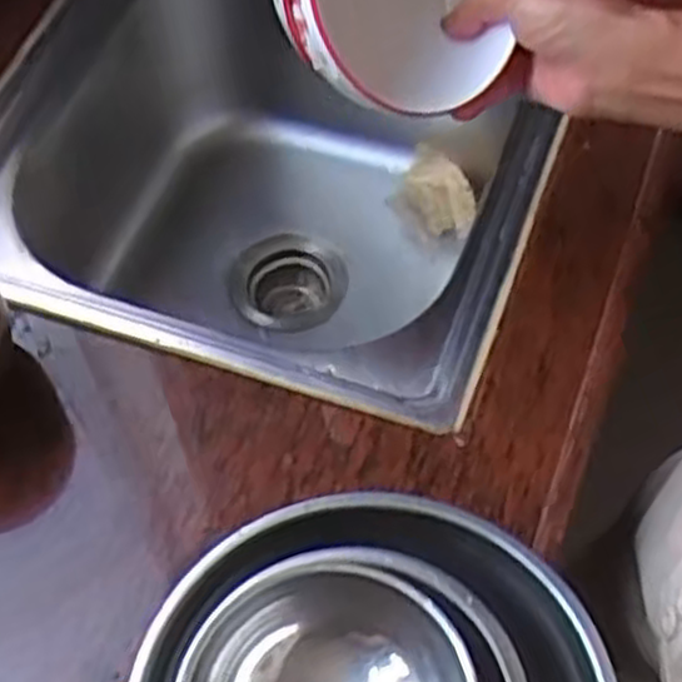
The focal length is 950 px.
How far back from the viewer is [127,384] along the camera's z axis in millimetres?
605

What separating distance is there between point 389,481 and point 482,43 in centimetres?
24.4

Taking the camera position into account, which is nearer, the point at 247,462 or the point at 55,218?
the point at 247,462

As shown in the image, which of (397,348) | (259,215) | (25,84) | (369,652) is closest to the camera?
(369,652)

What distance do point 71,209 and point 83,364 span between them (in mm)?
286

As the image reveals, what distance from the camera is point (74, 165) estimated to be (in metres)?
0.841

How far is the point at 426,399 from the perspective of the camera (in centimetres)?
61.1

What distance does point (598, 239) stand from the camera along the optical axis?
2.173ft

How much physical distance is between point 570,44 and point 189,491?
12.37 inches

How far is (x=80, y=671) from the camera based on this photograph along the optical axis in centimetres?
50.4

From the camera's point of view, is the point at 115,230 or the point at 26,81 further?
the point at 115,230

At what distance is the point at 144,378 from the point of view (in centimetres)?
60.9

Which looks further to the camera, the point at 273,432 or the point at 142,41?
the point at 142,41

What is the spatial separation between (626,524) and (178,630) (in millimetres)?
501

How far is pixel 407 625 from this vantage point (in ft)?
1.254

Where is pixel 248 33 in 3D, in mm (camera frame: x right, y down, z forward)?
(-88, -286, 940)

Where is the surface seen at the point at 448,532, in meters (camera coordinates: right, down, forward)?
(0.055, 0.098, 0.479)

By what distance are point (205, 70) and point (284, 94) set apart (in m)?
0.095

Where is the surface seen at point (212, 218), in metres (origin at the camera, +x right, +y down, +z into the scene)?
(-0.130, -0.120, 0.971)

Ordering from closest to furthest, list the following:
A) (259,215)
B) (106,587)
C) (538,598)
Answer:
1. (538,598)
2. (106,587)
3. (259,215)

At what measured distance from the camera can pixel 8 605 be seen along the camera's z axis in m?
0.523

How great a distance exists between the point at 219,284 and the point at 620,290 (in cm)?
46.7

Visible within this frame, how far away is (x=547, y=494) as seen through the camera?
1.806ft
